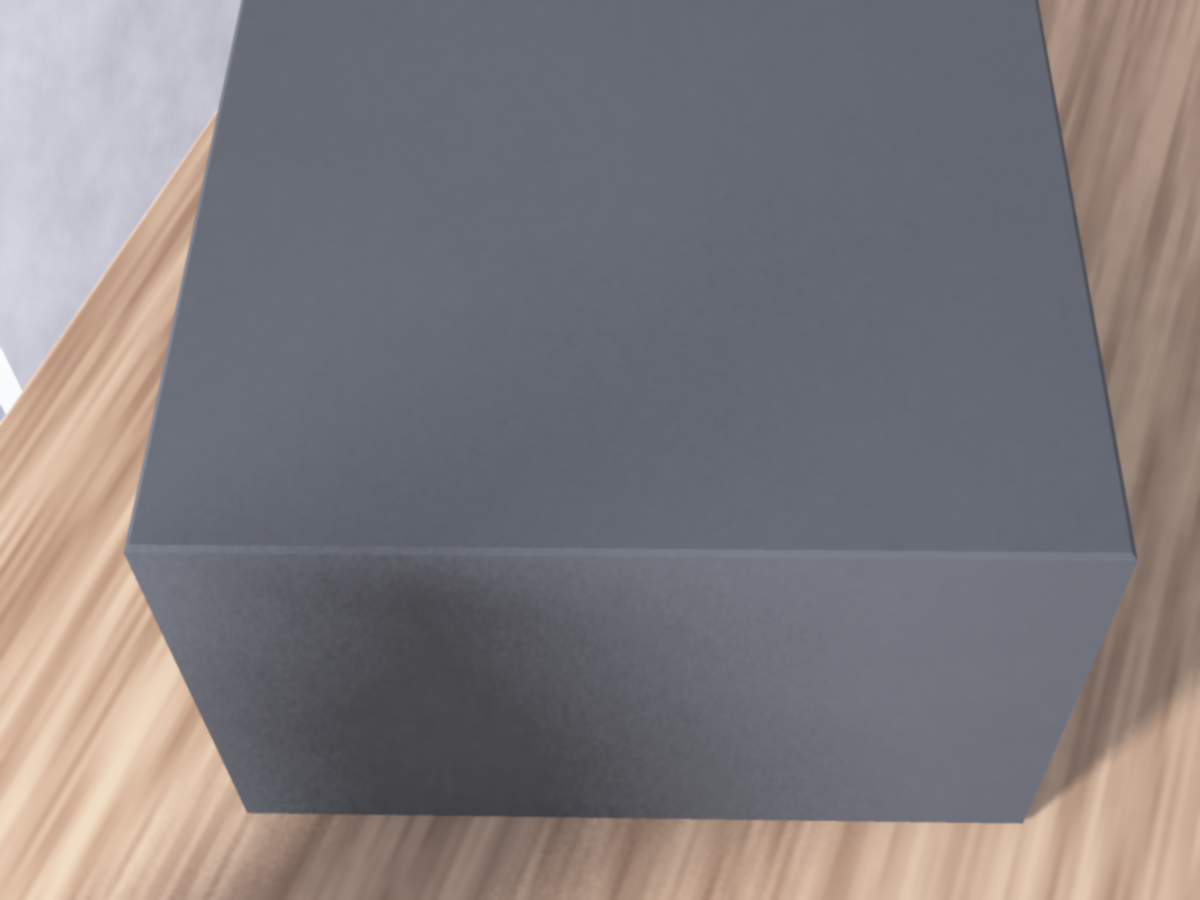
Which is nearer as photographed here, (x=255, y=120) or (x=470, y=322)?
(x=470, y=322)

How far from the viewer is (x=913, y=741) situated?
27.4cm

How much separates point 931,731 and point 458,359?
94 mm

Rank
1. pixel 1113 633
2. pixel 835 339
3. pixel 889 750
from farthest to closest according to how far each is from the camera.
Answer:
pixel 1113 633, pixel 889 750, pixel 835 339

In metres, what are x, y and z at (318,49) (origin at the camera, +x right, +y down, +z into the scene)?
(-0.046, -0.066, 0.287)

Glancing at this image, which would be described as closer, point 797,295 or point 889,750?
point 797,295

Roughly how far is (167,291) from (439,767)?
140 millimetres

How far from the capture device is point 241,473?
0.239 m

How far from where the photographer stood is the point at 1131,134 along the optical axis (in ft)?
1.291

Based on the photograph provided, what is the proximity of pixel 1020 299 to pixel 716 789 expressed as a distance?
97 mm

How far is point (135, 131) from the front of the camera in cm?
145.1

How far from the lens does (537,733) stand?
275 millimetres

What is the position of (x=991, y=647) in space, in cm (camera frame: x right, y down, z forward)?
(5.6, 2.8, 24.8)

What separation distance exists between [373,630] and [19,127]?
1150mm

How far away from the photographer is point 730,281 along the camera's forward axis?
25.6 cm

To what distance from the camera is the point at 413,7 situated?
29.3 cm

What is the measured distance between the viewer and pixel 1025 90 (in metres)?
0.278

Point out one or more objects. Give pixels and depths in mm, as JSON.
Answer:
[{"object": "box", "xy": [635, 413], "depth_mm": 243}]
